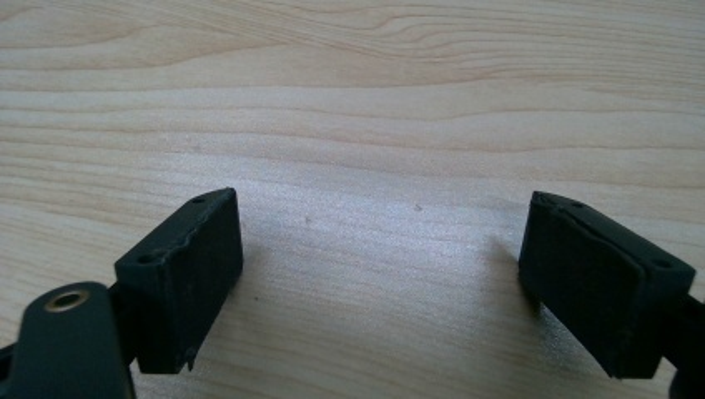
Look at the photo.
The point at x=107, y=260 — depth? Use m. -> Around 0.101 metres.
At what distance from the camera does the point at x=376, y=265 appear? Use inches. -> Around 4.0 inches.
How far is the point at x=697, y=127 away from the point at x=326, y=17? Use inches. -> Around 5.6 inches.
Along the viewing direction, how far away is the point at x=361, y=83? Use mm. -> Around 132 millimetres.
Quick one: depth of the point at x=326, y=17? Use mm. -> Around 149 millimetres.
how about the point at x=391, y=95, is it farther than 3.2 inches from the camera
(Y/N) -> Y.
